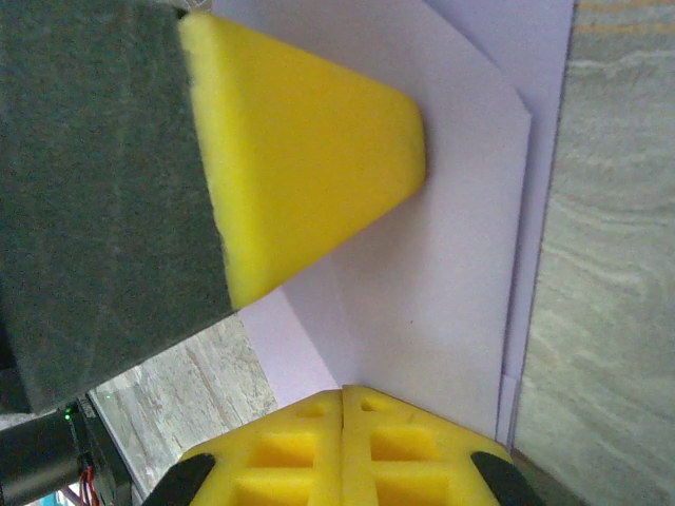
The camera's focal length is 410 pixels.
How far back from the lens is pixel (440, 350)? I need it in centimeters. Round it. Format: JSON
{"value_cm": 8}

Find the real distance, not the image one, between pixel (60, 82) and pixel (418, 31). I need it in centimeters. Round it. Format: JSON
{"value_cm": 6}

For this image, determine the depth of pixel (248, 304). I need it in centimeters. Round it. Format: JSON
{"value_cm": 5}

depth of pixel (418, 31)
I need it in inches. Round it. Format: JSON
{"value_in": 3}

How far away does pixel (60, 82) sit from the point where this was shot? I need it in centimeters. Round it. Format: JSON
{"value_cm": 4}

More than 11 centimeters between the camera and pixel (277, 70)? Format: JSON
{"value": false}

